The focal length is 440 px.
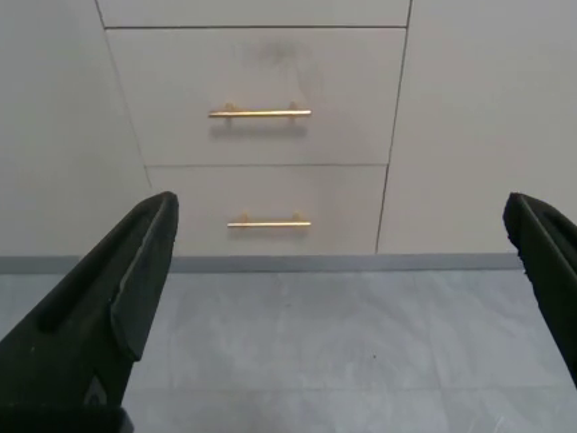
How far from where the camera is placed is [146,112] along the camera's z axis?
0.68 metres

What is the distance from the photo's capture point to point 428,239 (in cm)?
89.6

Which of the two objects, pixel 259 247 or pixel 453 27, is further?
pixel 259 247

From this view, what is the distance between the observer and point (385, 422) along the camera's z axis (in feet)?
2.48

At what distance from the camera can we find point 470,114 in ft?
2.27

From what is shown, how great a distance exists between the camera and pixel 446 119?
2.285 ft

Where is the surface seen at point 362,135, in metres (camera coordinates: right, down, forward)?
(0.122, -0.133, 0.716)

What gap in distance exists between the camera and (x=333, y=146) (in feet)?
2.40

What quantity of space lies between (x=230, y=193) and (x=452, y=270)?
0.53 metres

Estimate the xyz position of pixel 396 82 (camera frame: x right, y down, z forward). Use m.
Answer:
(0.162, -0.202, 0.651)

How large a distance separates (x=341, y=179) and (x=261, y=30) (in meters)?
0.29

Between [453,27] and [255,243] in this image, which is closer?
[453,27]

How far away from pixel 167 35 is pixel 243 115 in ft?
0.49

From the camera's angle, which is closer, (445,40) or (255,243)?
(445,40)

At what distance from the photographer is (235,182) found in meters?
0.78

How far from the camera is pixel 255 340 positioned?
0.88 meters

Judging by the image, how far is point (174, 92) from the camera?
26.01 inches

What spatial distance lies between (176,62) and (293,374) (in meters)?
0.58

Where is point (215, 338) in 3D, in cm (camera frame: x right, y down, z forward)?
(-14.4, 24.4, 88.5)

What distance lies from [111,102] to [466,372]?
2.549 feet

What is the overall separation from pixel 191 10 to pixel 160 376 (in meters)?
0.64
